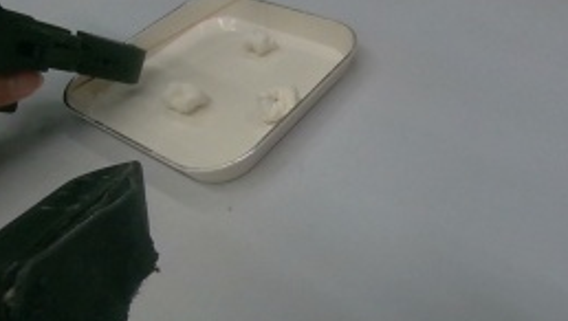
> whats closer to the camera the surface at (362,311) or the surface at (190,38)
the surface at (362,311)
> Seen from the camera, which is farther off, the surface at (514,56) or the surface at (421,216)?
the surface at (514,56)
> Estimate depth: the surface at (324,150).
266 mm
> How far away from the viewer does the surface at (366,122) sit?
276 mm
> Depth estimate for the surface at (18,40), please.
252 mm
